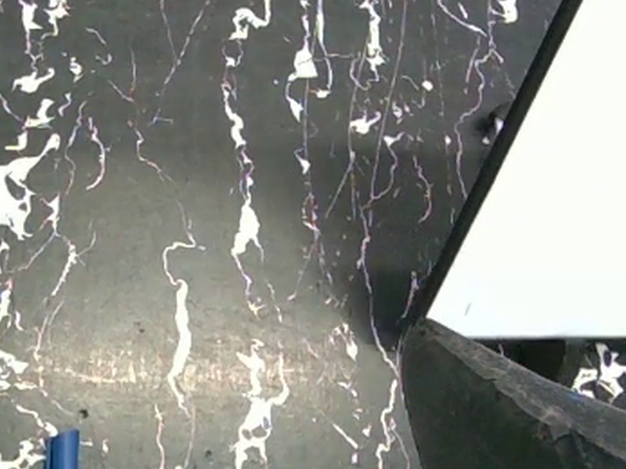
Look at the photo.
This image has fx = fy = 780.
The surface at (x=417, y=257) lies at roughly 45.3 cm from the camera.
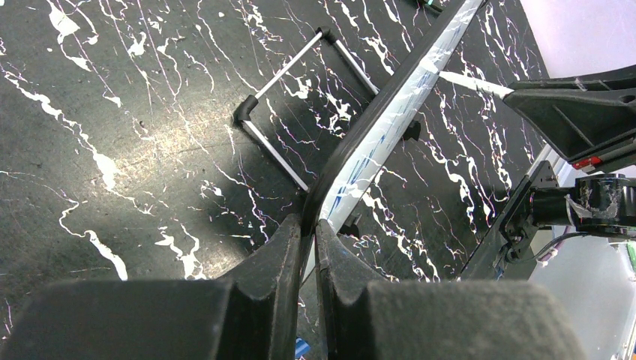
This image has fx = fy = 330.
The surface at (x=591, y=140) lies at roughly 27.5 cm from the camera.
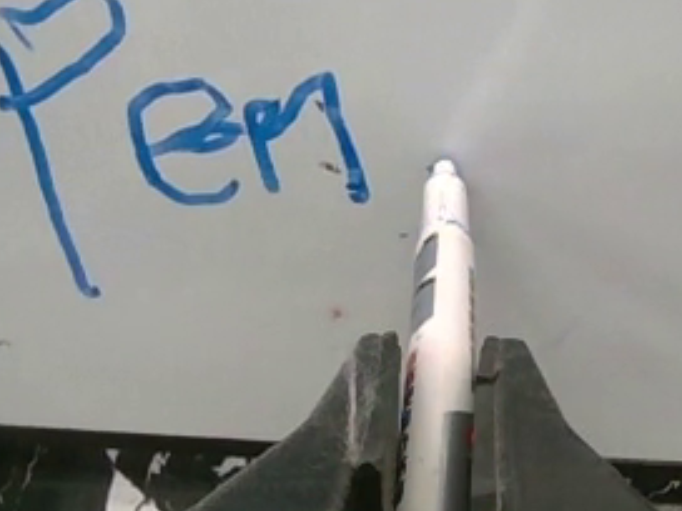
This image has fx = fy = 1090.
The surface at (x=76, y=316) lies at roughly 25.7 cm from the camera.
